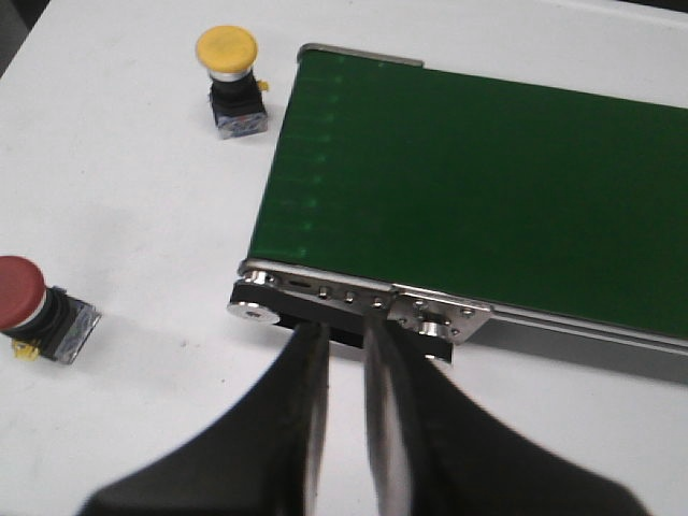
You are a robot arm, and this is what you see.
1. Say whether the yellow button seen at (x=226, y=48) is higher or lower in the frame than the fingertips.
higher
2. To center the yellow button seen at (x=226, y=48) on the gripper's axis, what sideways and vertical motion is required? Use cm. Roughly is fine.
7 cm left, 6 cm up
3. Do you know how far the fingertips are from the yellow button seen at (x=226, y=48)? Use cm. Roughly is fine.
27 cm
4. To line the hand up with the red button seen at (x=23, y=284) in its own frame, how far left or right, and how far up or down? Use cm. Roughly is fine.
15 cm left, 4 cm down
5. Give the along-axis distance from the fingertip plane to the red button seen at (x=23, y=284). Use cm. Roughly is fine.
14 cm
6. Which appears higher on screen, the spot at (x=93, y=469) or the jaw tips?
the jaw tips
